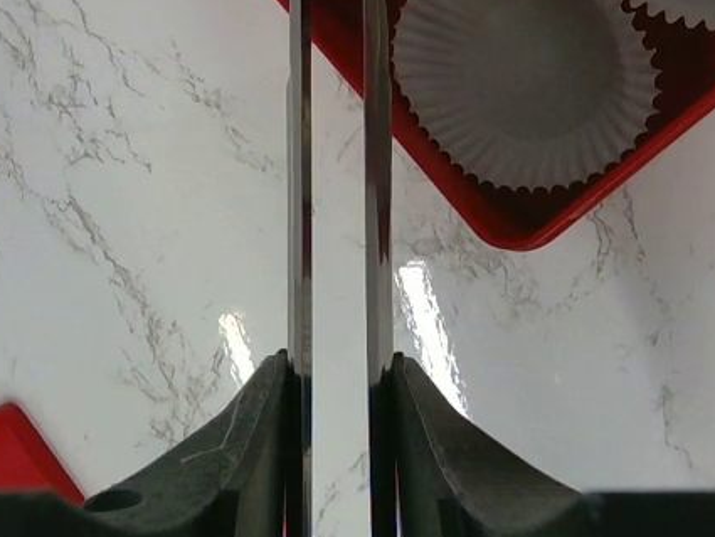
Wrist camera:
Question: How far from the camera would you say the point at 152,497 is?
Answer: 7.3cm

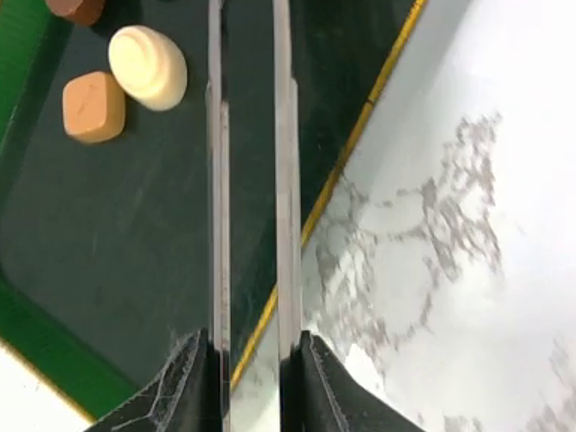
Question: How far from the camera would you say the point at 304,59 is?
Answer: 21.7cm

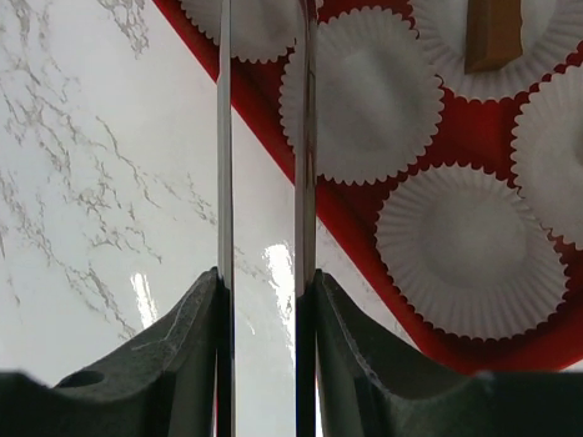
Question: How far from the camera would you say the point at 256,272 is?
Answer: 27.4cm

